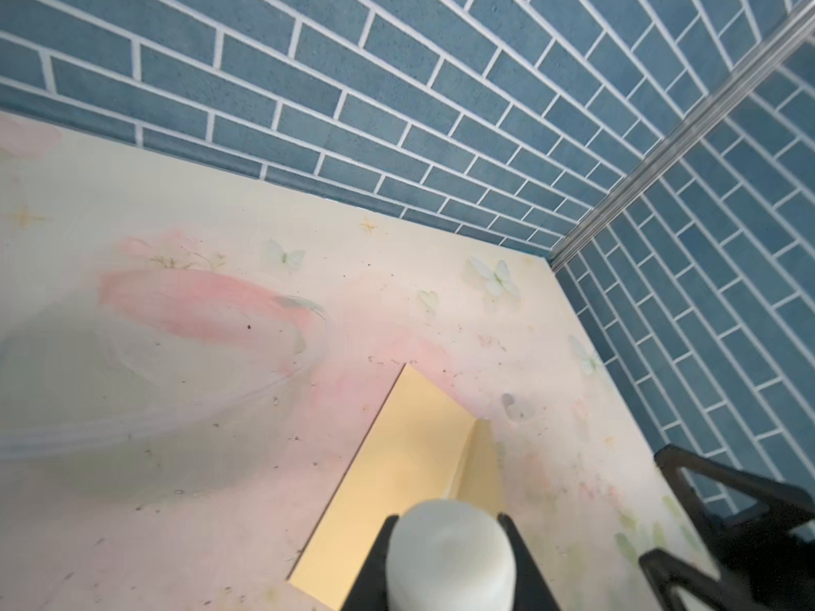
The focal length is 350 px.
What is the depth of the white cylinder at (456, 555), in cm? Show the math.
Physical size ≈ 2.3 cm
Edge pixels: (387, 555), (513, 555)
Apparent size = 513 − 387 = 126 px
Distance from the camera = focal length × physical size / apparent size = 350 × 2.3 / 126 = 6.4 cm
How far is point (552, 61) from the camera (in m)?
0.467
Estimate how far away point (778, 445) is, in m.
0.539
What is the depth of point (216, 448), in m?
0.269
